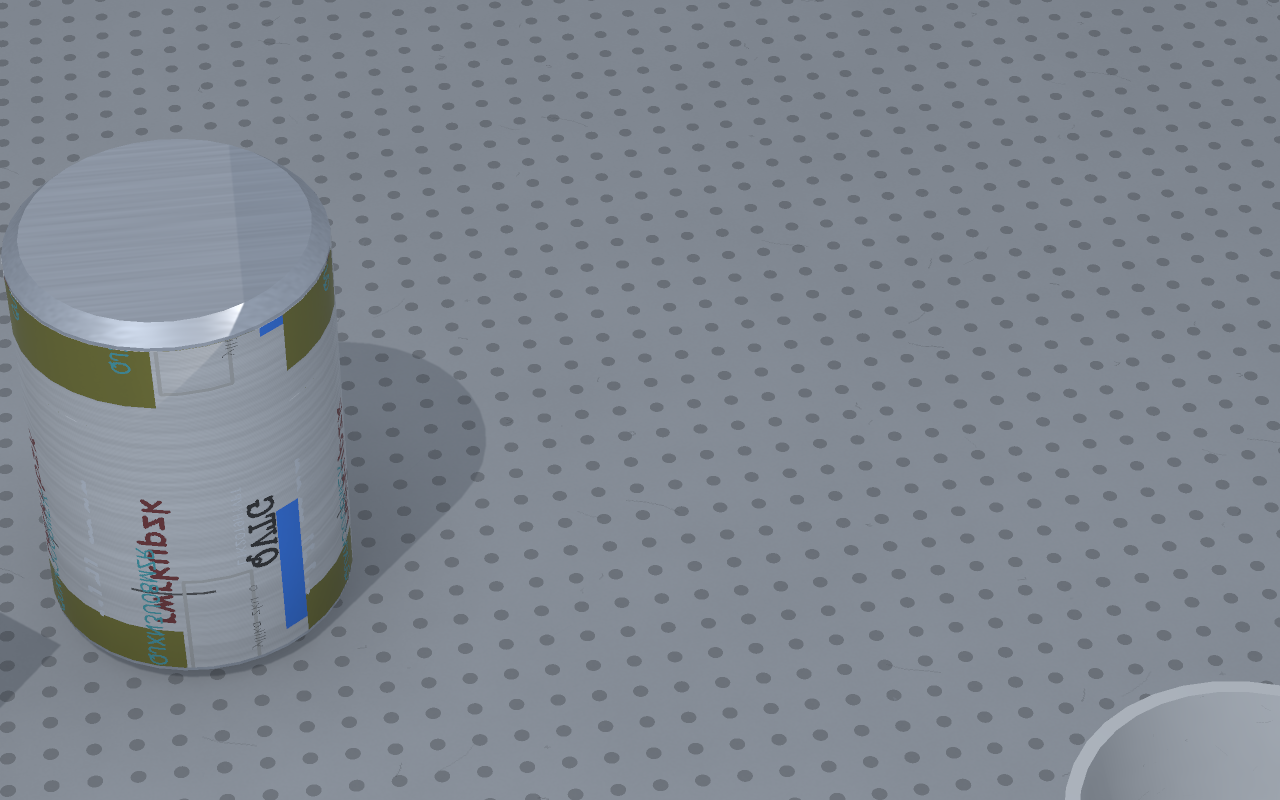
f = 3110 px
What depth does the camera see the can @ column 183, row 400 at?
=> 68.7 centimeters
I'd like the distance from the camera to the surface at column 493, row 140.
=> 90.8 centimeters
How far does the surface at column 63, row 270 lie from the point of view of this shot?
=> 68.9 centimeters
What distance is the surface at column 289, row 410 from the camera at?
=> 70.5 centimeters
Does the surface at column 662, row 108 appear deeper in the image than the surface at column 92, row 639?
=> yes
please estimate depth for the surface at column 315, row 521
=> 73.5 centimeters
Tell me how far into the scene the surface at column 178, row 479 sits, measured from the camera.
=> 70.3 centimeters
